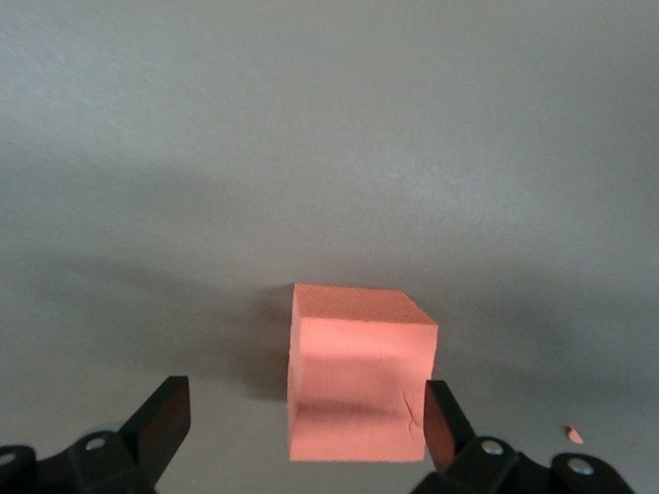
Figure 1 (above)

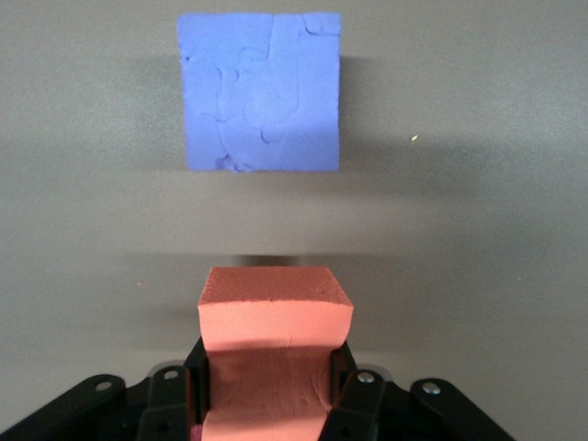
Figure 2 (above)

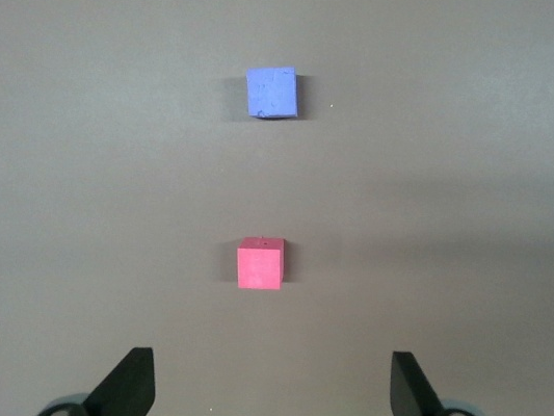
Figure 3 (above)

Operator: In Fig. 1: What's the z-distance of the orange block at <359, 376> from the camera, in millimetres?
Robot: 160 mm
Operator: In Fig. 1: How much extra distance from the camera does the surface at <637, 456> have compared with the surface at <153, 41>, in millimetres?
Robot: 65 mm
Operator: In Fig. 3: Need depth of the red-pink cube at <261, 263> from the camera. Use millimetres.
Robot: 564 mm
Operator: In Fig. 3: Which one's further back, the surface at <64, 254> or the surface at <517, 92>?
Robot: the surface at <64, 254>
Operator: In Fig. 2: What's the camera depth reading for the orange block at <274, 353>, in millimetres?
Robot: 144 mm
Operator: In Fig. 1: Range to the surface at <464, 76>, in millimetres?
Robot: 206 mm
